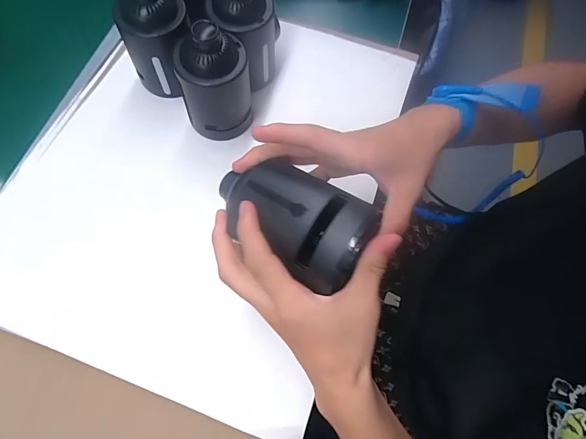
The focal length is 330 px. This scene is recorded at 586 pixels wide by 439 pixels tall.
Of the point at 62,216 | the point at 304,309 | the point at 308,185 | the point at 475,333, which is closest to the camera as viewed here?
the point at 304,309

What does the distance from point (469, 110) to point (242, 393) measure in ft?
1.075

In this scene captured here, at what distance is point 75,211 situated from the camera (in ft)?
1.275

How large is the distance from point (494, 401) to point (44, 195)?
50.8cm

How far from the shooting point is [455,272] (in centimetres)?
37.2

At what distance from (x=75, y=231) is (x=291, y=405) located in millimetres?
302

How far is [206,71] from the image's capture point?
0.329m

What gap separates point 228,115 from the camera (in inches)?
14.72

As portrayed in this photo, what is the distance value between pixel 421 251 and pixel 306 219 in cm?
27.3

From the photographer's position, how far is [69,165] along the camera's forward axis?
404mm

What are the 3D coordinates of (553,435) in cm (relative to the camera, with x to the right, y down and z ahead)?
(19.5, 16.2, 25.0)

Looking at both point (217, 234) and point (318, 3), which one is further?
point (318, 3)

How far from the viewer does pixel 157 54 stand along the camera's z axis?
14.27 inches

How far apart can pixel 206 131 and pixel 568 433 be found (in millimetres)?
422

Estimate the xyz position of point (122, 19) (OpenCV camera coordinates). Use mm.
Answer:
(-172, -202, 337)

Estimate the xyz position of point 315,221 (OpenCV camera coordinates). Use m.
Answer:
(0.015, 0.001, 0.216)

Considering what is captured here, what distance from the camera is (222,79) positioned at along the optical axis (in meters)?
0.331

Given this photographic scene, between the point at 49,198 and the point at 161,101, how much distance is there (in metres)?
0.176

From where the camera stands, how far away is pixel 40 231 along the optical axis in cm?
36.6

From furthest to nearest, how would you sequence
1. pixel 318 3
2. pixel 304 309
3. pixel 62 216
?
pixel 318 3 > pixel 62 216 > pixel 304 309

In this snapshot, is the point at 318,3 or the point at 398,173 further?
the point at 318,3

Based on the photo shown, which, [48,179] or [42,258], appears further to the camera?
[48,179]

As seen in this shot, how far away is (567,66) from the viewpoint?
12.22 inches
